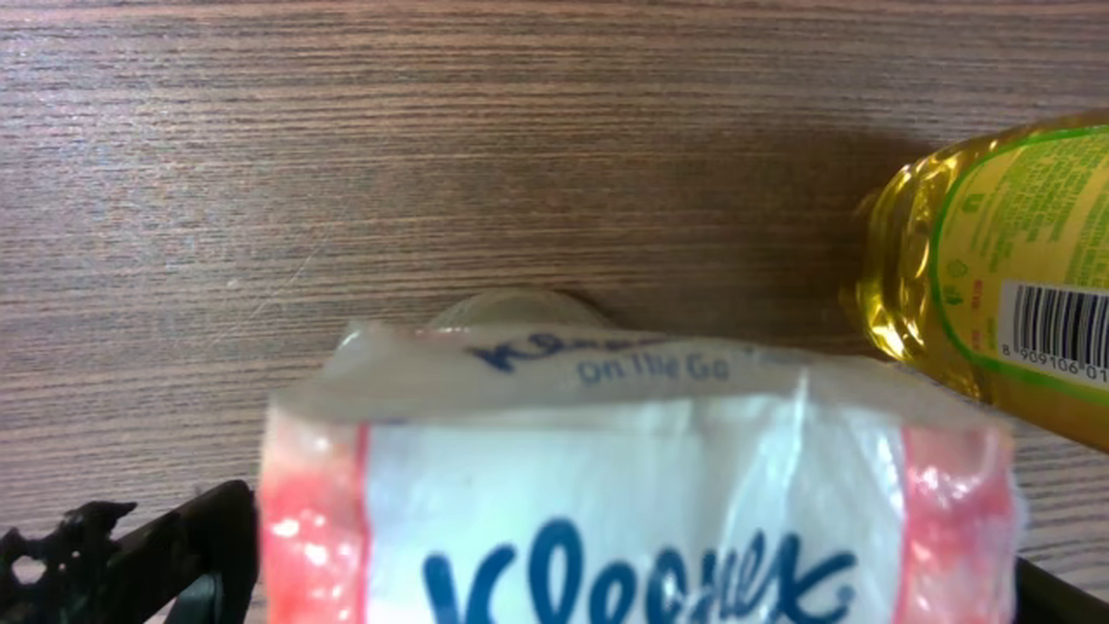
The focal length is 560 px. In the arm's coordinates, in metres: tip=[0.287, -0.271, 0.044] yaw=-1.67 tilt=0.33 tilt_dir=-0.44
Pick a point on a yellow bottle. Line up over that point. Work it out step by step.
Yellow bottle: pixel (979, 295)
Where the gripper would land: (529, 410)
Gap right in the picture ≈ 0.090 m
Gap up in the picture ≈ 0.036 m
Picture right, in the arm's axes = (cos(yaw), sin(yaw)) = (cos(-1.67), sin(-1.67)) = (-0.099, -0.995)
Picture up, in the arm's axes = (-sin(yaw), cos(yaw)) = (0.995, -0.099)
Move = gap right * picture right + gap up * picture up = 0.090 * (-0.099, -0.995) + 0.036 * (0.995, -0.099) = (0.027, -0.093) m
Goal = tip + move = (0.287, -0.271) + (0.027, -0.093) = (0.314, -0.364) m
Length of the move = sqrt(0.027^2 + (-0.093)^2) = 0.097 m
Lined up already (within 0.02 m)? 0.097 >= 0.02, so no
